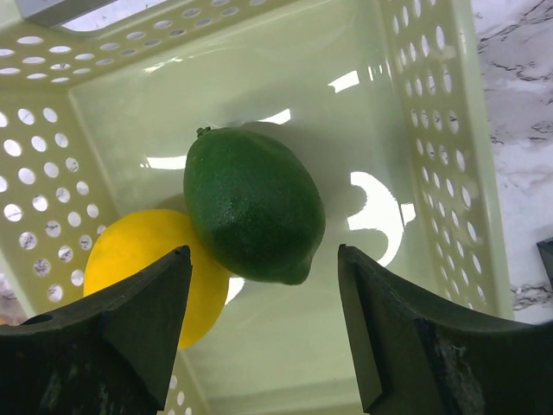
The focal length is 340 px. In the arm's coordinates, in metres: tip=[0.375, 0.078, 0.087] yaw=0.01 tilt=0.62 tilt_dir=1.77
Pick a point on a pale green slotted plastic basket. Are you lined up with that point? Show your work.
Pale green slotted plastic basket: at (371, 86)
Spot straight below the gripper: (267, 250)
Gap right in the picture ≈ 0.050 m
Gap up in the picture ≈ 0.074 m
Picture right, in the arm's axes = (cos(yaw), sin(yaw)) = (cos(0.01), sin(0.01)) = (1.000, 0.010)
Picture up, in the arm's axes = (-sin(yaw), cos(yaw)) = (-0.010, 1.000)
Move = gap right * picture right + gap up * picture up = 0.050 * (1.000, 0.010) + 0.074 * (-0.010, 1.000) = (0.049, 0.074) m
Goal = tip + move = (0.375, 0.078) + (0.049, 0.074) = (0.424, 0.152) m
Length of the move = sqrt(0.049^2 + 0.074^2) = 0.089 m
Lined up (within 0.02 m)? 0.089 >= 0.02, so no
